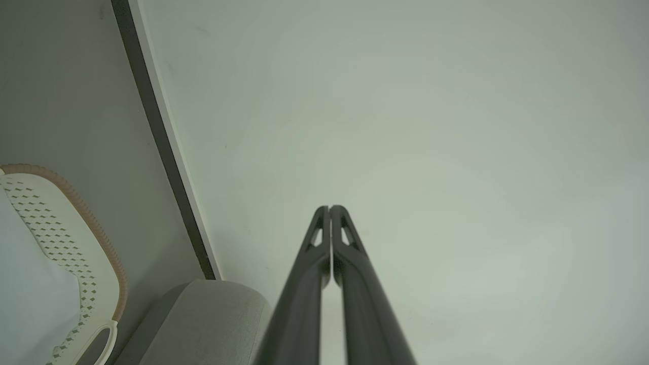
- depth reading for the point at 293,110: 637 millimeters
- point-to-point distance the point at 582,317–the point at 184,351: 1509 millimeters
- farther from camera (the point at 307,89 vs the point at 555,214): the point at 555,214
- the point at 582,317 depth: 1003 millimeters
